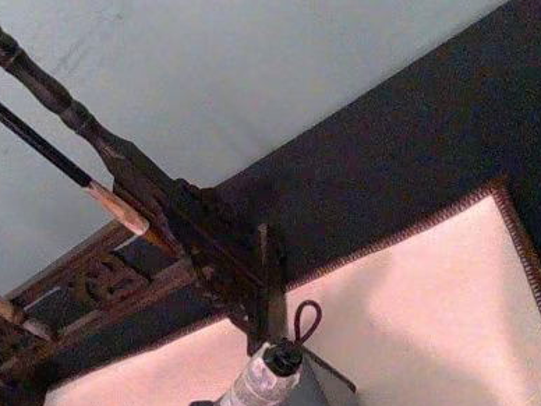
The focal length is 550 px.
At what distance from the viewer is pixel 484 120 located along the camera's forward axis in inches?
12.61

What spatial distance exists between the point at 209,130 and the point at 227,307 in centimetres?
20.1

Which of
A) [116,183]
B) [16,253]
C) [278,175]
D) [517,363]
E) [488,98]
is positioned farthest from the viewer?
[16,253]

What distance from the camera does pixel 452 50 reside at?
37.8 centimetres

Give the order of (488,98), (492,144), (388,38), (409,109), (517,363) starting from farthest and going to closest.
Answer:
1. (388,38)
2. (409,109)
3. (488,98)
4. (492,144)
5. (517,363)

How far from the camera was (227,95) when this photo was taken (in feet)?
1.391

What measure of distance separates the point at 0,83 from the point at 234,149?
0.628 feet

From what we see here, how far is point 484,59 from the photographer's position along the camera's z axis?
0.351 metres

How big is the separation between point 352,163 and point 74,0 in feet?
0.719

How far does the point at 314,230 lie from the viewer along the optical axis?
1.164ft

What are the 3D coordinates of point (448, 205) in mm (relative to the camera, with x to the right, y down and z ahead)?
(92, 2, 299)

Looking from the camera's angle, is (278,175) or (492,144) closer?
(492,144)

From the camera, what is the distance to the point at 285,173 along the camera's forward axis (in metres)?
0.418

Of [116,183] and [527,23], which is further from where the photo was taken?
[527,23]

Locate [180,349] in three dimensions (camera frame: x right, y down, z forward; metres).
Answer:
(-0.061, 0.099, 0.363)

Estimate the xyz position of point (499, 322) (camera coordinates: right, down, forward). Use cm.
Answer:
(9.4, 5.0, 23.5)

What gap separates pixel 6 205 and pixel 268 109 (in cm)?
26.6

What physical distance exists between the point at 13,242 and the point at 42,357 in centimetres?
20.2

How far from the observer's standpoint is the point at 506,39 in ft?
1.144

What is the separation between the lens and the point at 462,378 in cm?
23.0

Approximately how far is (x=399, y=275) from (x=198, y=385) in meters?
0.139

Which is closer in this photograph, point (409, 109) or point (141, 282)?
point (141, 282)

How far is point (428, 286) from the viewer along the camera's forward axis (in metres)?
0.268
